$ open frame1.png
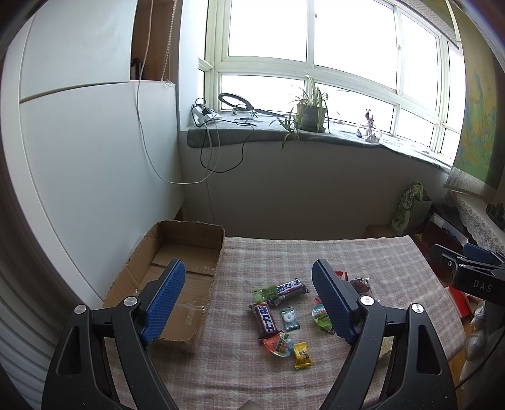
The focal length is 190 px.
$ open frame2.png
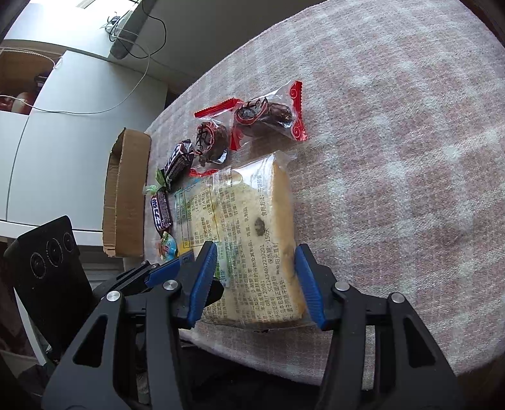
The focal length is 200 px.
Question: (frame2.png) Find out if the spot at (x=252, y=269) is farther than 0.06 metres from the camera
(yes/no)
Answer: Yes

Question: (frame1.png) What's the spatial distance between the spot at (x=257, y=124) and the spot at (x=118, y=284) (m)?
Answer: 0.793 metres

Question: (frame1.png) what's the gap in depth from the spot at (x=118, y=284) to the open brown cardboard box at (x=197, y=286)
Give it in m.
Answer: 0.075 metres

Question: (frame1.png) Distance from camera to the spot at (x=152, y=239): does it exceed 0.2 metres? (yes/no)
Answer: Yes

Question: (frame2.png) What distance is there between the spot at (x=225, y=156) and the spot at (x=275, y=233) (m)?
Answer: 0.123 metres

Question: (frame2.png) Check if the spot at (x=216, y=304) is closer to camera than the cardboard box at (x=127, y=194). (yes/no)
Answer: Yes

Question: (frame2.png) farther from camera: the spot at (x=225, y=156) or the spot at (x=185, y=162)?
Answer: The spot at (x=185, y=162)

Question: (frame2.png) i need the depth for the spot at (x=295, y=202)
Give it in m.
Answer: 0.154 metres

